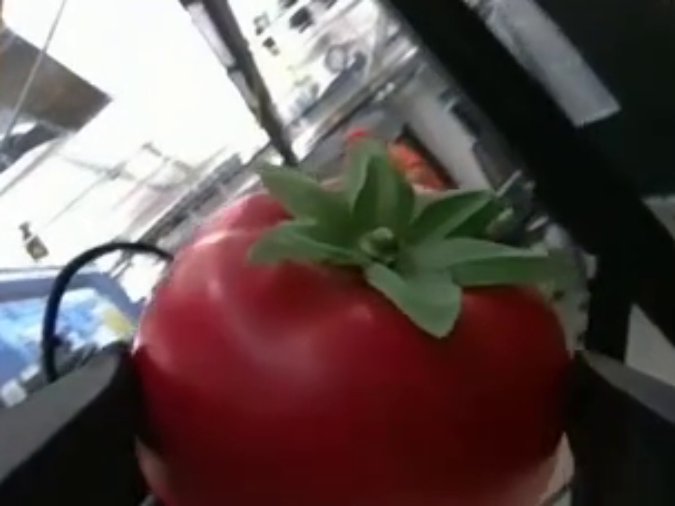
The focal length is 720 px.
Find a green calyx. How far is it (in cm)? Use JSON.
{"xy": [377, 228], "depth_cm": 10.2}
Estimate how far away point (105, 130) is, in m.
4.16
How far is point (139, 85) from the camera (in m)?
4.17
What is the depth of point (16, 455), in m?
0.07
